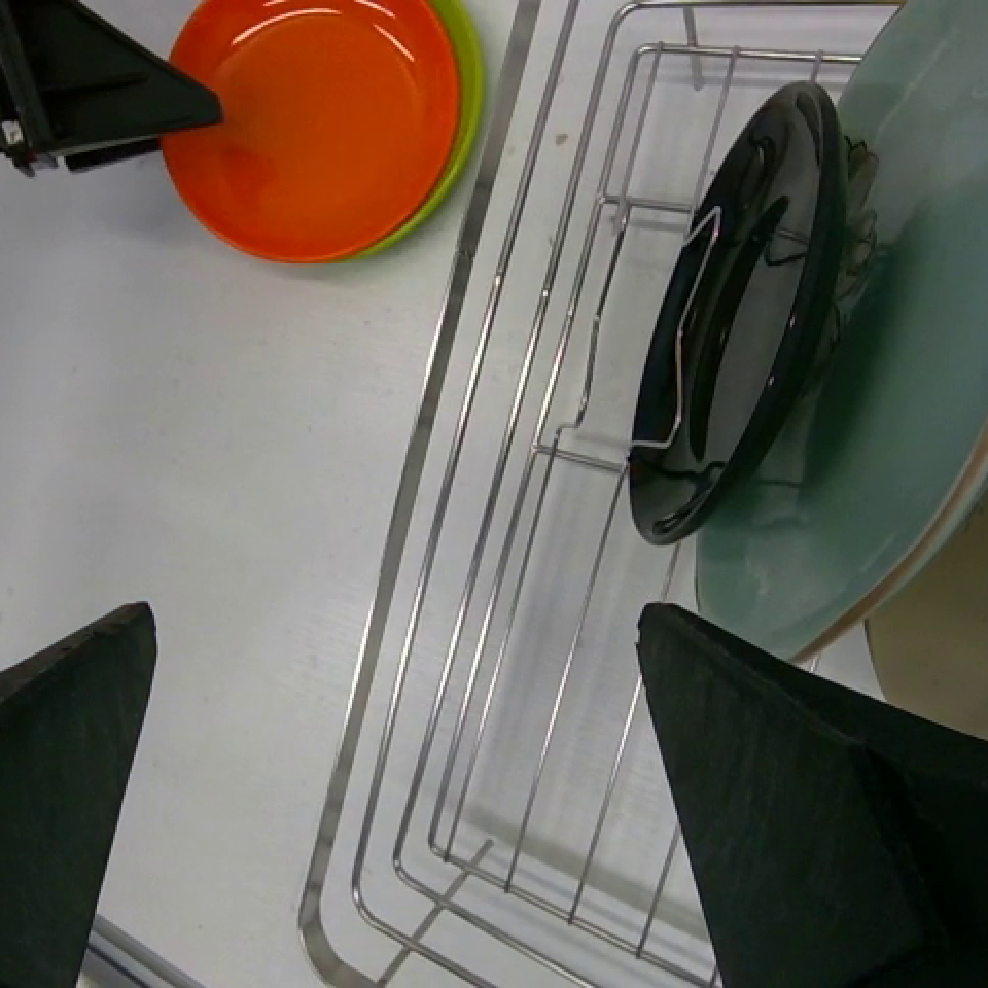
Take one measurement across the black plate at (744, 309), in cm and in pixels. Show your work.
Real span ~ 13.2 cm
Edge pixels: (672, 542), (827, 92)
Apparent span = sqrt((827 - 672)**2 + (542 - 92)**2) = 476 px
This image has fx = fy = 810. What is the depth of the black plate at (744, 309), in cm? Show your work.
Distance = focal length * real span / apparent span = 810 * 13.2 / 476 = 22.5 cm
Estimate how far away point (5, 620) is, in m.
0.537
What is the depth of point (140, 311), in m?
0.483
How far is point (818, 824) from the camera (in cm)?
8.6
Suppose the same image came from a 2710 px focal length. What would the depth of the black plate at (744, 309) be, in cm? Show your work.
Distance = focal length * real span / apparent span = 2710 * 13.2 / 476 = 75.2 cm
